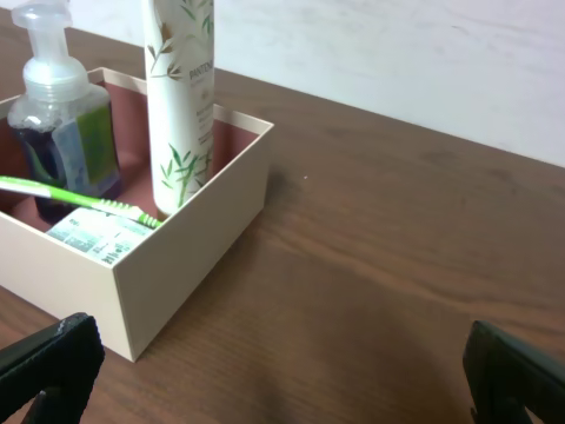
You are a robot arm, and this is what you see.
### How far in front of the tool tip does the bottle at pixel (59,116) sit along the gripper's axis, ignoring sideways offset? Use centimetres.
roughly 20.7 centimetres

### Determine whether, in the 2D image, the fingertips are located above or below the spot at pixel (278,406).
above

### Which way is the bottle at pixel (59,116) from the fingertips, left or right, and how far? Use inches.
6.3 inches to the left

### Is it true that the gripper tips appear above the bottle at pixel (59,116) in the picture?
no

